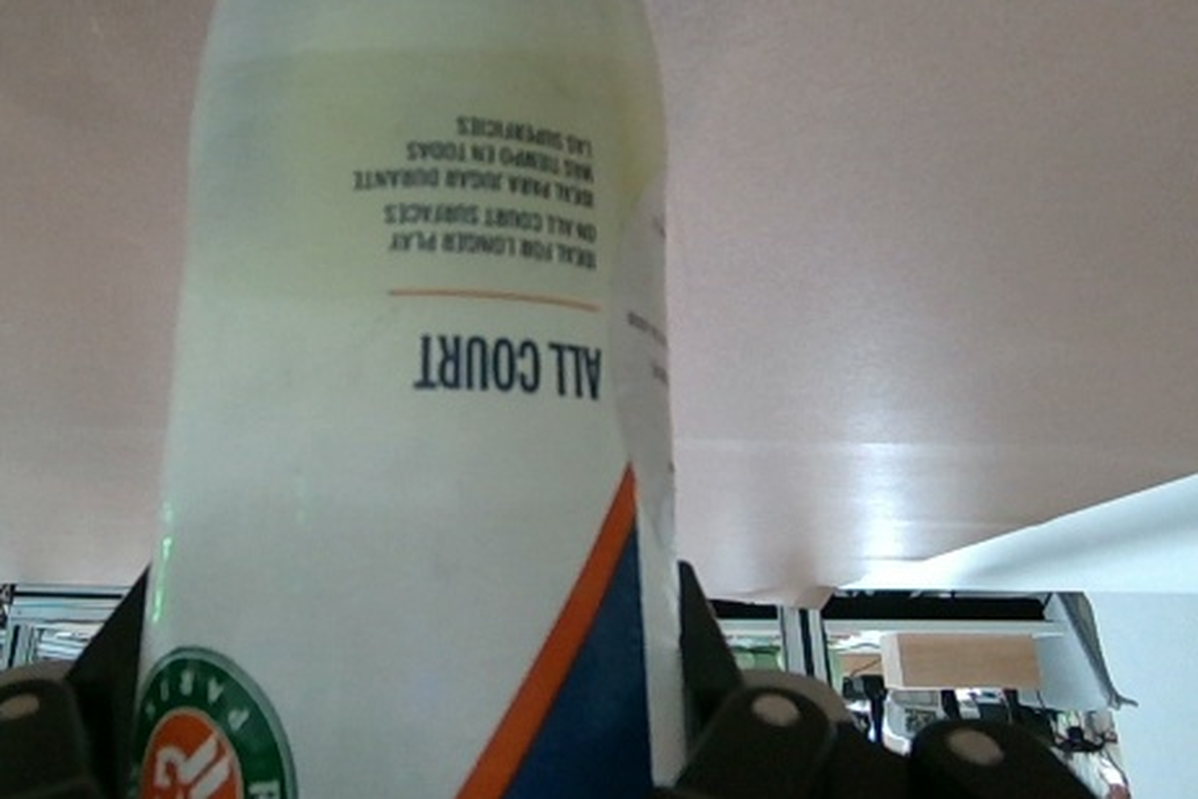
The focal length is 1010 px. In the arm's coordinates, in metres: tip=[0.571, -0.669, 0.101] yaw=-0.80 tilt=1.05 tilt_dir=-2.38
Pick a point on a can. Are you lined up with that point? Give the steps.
Can: at (413, 478)
Spot straight below the gripper: (435, 76)
Offset right in the image ≈ 0.004 m
Offset up in the image ≈ 0.063 m (measured parallel to the ground, though from here the point appears below the landing spot)
Image right, in the arm's axes = (cos(yaw), sin(yaw)) = (cos(-0.80), sin(-0.80)) = (0.697, -0.717)
Image up, in the arm's axes = (-sin(yaw), cos(yaw)) = (0.717, 0.697)
Move = offset right × image right + offset up × image up = 0.004 × (0.697, -0.717) + 0.063 × (0.717, 0.697) = (0.048, 0.041) m
Goal = tip + move = (0.571, -0.669) + (0.048, 0.041) = (0.619, -0.628) m
Distance to move = √(0.048² + 0.041²) = 0.063 m
Lined up (within 0.02 m)? 0.063 ≥ 0.02, so no
